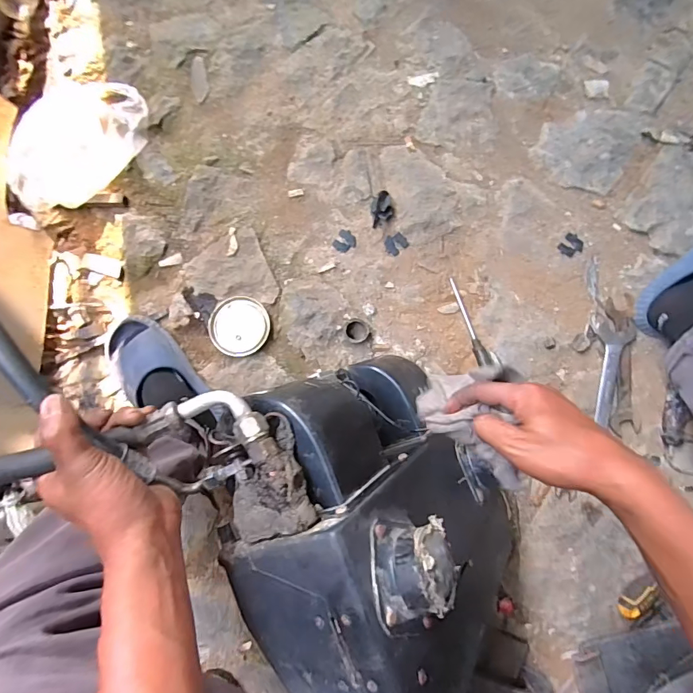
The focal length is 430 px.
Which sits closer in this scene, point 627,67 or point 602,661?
point 602,661

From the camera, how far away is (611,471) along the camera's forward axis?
0.965 feet

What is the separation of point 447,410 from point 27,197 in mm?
816

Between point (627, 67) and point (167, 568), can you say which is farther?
point (627, 67)

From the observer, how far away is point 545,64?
758 millimetres

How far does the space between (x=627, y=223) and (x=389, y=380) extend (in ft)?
1.696

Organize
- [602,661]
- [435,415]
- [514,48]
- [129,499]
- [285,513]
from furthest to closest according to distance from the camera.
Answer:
1. [514,48]
2. [602,661]
3. [435,415]
4. [285,513]
5. [129,499]

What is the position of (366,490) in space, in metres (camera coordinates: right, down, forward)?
(0.018, 0.129, 0.382)

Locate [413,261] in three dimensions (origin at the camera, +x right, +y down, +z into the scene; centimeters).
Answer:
(12.0, -15.1, 75.5)

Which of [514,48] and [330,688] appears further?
[514,48]

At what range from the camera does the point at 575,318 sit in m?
0.724

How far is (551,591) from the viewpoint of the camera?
667 mm

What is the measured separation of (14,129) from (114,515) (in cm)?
79.3

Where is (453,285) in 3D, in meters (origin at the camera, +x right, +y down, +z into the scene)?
(0.183, -0.104, 0.729)

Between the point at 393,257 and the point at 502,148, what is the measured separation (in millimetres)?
272

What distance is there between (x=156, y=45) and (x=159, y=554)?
0.924 metres

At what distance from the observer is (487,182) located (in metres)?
0.754

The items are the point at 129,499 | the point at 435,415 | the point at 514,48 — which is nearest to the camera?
the point at 129,499

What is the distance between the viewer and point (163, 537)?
314mm

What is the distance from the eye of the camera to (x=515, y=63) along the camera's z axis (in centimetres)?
76.4

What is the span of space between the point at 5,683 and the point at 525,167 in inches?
35.10

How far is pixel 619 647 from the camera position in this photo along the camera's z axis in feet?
1.824

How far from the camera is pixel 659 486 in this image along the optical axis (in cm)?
28.5
